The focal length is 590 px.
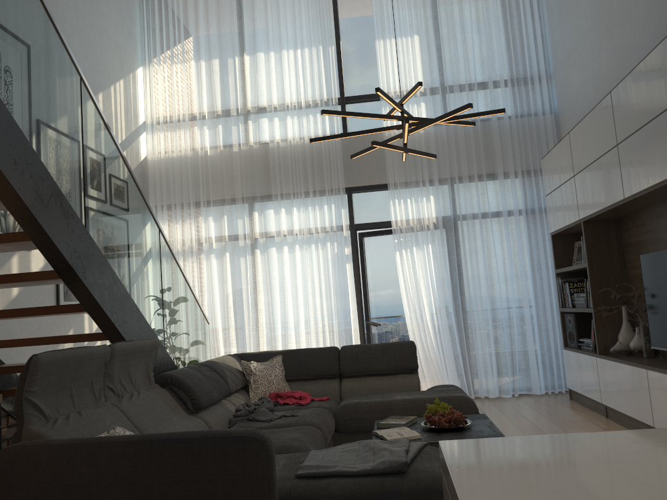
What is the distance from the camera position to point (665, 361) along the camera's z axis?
13.7 feet

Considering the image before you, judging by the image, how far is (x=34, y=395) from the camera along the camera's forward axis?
2405 millimetres

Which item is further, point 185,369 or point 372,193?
point 372,193

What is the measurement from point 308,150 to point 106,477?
16.6 feet

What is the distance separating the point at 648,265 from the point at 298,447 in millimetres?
2945

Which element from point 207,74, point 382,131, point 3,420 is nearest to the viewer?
point 382,131

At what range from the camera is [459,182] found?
6.69 metres

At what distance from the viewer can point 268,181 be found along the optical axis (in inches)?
274

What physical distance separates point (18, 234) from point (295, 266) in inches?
155

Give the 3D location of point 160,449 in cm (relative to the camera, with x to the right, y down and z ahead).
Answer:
(-63, 73, 216)

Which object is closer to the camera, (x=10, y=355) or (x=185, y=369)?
(x=185, y=369)

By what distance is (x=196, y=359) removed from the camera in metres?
4.85

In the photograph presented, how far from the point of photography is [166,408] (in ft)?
11.1

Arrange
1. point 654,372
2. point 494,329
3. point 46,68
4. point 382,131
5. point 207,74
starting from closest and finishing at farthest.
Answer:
point 46,68, point 382,131, point 654,372, point 494,329, point 207,74

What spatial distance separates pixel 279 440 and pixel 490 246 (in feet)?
13.4

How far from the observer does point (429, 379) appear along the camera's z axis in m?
6.11

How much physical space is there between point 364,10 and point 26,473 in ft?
21.1

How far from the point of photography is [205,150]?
702cm

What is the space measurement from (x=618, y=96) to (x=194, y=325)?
3.63 metres

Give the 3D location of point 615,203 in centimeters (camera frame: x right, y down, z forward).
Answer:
(208, -34, 435)

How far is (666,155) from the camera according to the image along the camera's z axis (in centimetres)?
349

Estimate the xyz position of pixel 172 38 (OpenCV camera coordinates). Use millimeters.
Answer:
(-1932, -2550, 7115)

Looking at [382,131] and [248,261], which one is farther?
[248,261]
